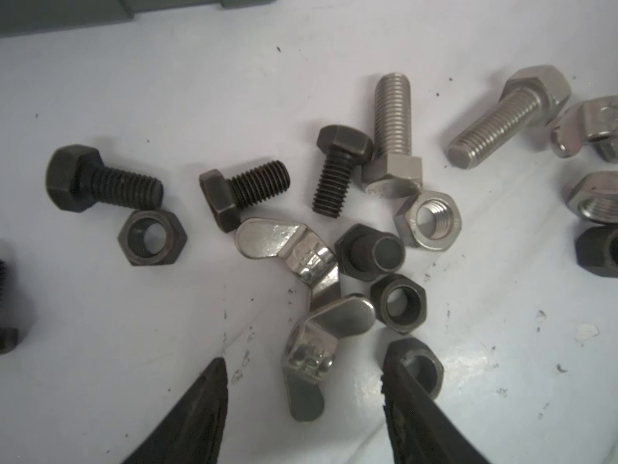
How far off is the silver wing nut at pixel (312,349) from the nuts at pixel (429,220)? Spell it out. eight centimetres
How far off is pixel (119,405) from the black nut at pixel (425,362)? Spell it out. thirteen centimetres
How far off is pixel (199,359) from the screws at pixel (100,181)? Spell it out. eight centimetres
